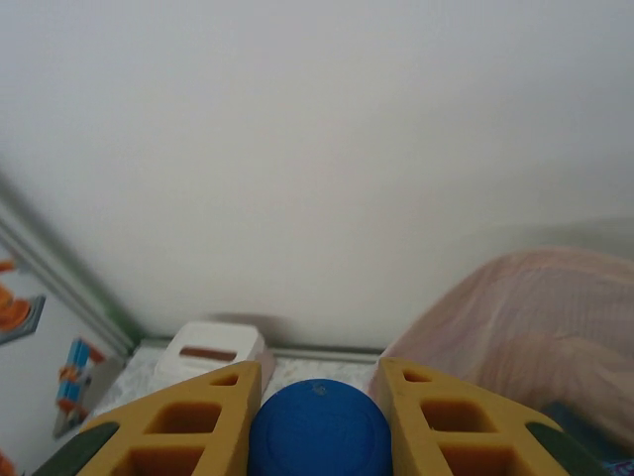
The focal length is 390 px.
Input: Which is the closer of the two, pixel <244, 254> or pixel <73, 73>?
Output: pixel <73, 73>
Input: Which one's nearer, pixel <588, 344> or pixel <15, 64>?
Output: pixel <588, 344>
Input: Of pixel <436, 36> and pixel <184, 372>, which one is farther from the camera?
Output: pixel <184, 372>
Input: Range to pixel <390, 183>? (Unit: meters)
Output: 0.472 meters
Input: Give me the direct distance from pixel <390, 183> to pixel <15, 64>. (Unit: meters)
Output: 0.544 meters
